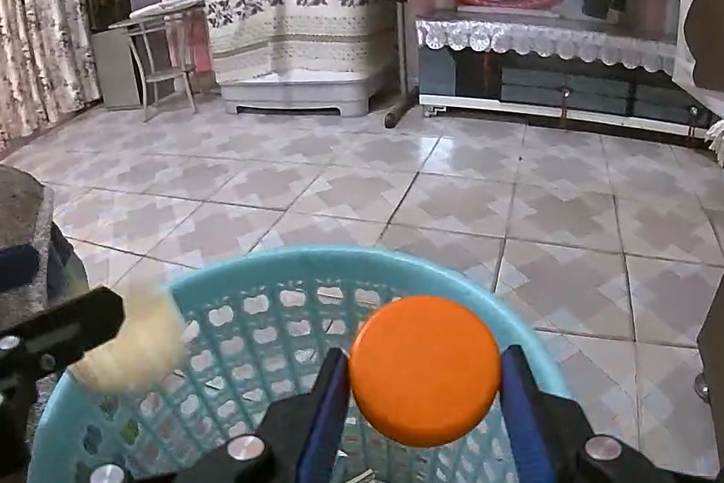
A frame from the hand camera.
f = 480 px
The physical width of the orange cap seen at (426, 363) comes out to 0.037m.
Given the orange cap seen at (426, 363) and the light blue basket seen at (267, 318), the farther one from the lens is the light blue basket.
